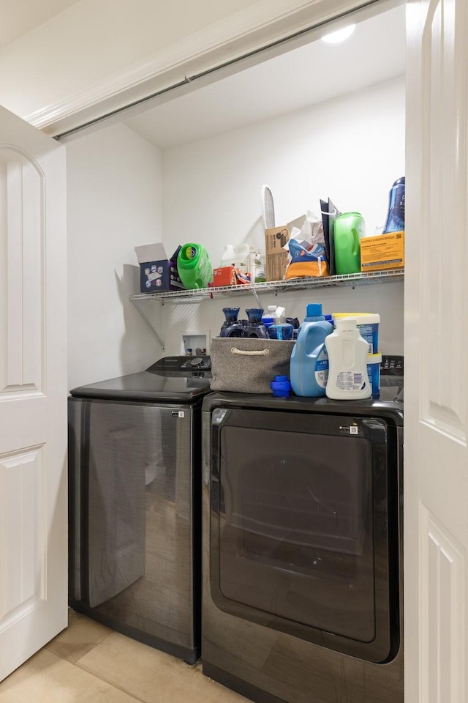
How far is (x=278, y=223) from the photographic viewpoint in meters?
2.27

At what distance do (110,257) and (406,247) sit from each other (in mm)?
1758

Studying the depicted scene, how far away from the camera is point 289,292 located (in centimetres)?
221

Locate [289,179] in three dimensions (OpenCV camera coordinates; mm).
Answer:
(331, -1014, 2219)

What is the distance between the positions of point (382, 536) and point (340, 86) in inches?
84.7

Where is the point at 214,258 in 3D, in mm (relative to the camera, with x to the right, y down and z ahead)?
(-126, -601, 2438)

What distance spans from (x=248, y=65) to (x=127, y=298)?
1.43m

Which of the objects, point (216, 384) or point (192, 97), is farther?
point (192, 97)

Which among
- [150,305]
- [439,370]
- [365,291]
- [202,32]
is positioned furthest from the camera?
[150,305]

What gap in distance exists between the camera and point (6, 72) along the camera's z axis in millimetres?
1640

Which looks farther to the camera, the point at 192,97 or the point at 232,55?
the point at 192,97

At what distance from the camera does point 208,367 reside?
224 centimetres

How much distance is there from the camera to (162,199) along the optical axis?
8.68 ft

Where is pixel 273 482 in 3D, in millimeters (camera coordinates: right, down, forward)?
(131, 437, 1257)

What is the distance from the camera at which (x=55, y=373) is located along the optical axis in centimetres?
158

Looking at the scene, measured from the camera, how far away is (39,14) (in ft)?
4.91

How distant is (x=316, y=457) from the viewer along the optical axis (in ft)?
3.91

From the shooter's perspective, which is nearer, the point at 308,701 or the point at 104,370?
the point at 308,701

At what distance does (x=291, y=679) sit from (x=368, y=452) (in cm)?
82

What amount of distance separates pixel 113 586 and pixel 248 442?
92 cm

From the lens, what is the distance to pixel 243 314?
7.74 ft

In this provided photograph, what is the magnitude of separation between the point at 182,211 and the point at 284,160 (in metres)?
0.75

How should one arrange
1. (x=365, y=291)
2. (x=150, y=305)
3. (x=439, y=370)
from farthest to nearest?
1. (x=150, y=305)
2. (x=365, y=291)
3. (x=439, y=370)
